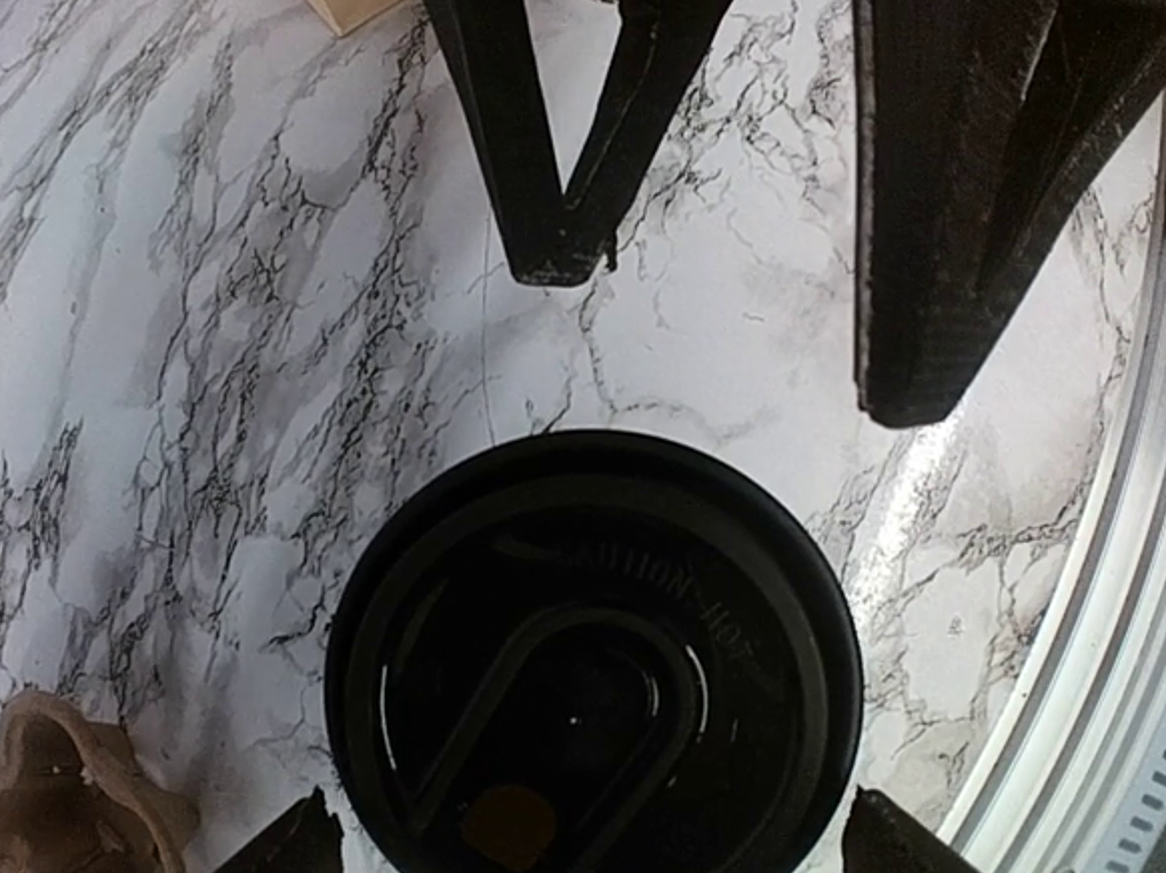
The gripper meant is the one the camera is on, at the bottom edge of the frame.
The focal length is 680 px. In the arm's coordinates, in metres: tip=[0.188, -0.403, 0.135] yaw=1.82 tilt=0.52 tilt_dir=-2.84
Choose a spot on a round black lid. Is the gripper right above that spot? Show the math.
Round black lid: at (596, 655)
Spot straight below the gripper: (590, 839)
Gap right in the image ≈ 0.001 m
Gap up in the image ≈ 0.030 m
Image right, in the arm's axes = (cos(yaw), sin(yaw)) = (cos(1.82), sin(1.82)) = (-0.247, 0.969)
Image up, in the arm's axes = (-sin(yaw), cos(yaw)) = (-0.969, -0.247)
Move = gap right × image right + gap up × image up = 0.001 × (-0.247, 0.969) + 0.030 × (-0.969, -0.247) = (-0.029, -0.006) m
Target = tip + move = (0.188, -0.403) + (-0.029, -0.006) = (0.159, -0.409) m
Distance to move = √((-0.029)² + (-0.006)²) = 0.030 m
Lined up (within 0.02 m)? 0.030 ≥ 0.02, so no
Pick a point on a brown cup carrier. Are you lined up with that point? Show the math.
Brown cup carrier: at (83, 863)
Spot straight below the gripper: (590, 839)
Gap right in the image ≈ -0.220 m
Gap up in the image ≈ -0.091 m
Image right, in the arm's axes = (cos(yaw), sin(yaw)) = (cos(1.82), sin(1.82)) = (-0.247, 0.969)
Image up, in the arm's axes = (-sin(yaw), cos(yaw)) = (-0.969, -0.247)
Move = gap right × image right + gap up × image up = -0.220 × (-0.247, 0.969) + (-0.091) × (-0.969, -0.247) = (0.143, -0.191) m
Target = tip + move = (0.188, -0.403) + (0.143, -0.191) = (0.331, -0.594) m
Distance to move = √(0.143² + (-0.191)²) = 0.239 m
Lined up (within 0.02 m)? 0.239 ≥ 0.02, so no
